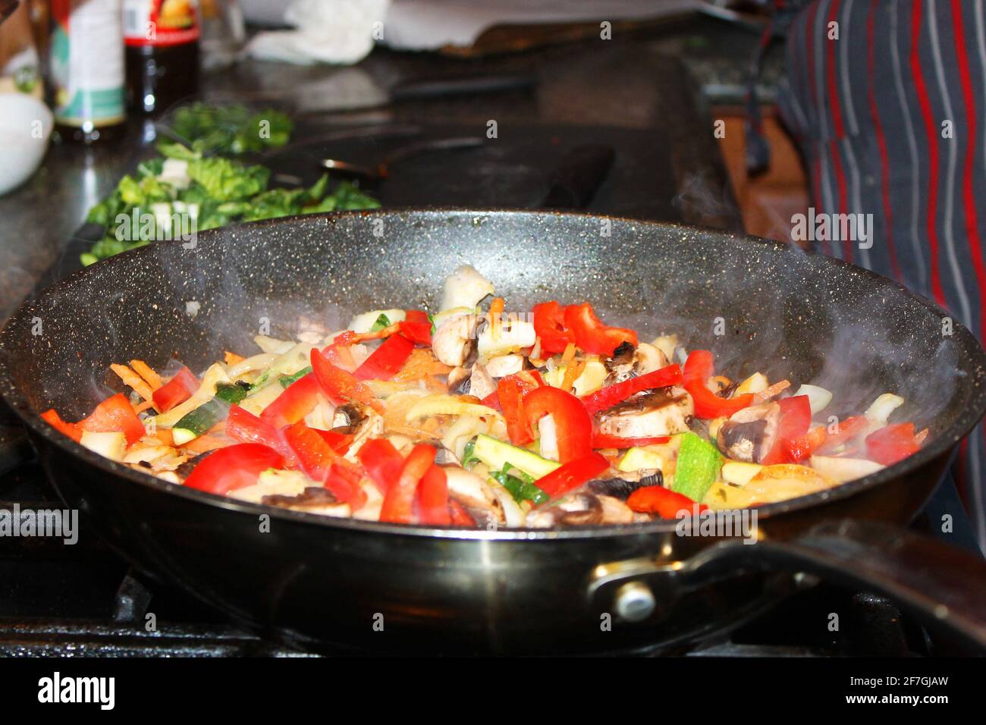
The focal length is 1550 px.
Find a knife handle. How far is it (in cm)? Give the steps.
Location: (460, 86)
Edge pixels: (390, 92), (536, 79)
Span in pixels = √((536 - 390)² + (92 - 79)²) = 147 px
Real span ≈ 8.7 cm
Distance from the camera = focal length × real span / span in pixels = 1550 × 8.7 / 147 = 91.7 cm
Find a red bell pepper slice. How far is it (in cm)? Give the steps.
Location: (233, 468)
Edge pixels: (184, 483), (280, 453)
Span in pixels = √((280 - 184)² + (483 - 453)²) = 101 px
Real span ≈ 3.2 cm
Distance from the camera = focal length × real span / span in pixels = 1550 × 3.2 / 101 = 49.1 cm
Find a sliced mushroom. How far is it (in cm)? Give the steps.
Location: (650, 414)
Edge pixels: (600, 425), (694, 406)
Span in pixels = √((694 - 600)² + (425 - 406)²) = 96 px
Real span ≈ 3.4 cm
Distance from the camera = focal length × real span / span in pixels = 1550 × 3.4 / 96 = 54.9 cm
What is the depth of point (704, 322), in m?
0.60
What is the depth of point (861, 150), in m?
0.84
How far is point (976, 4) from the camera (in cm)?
72.9
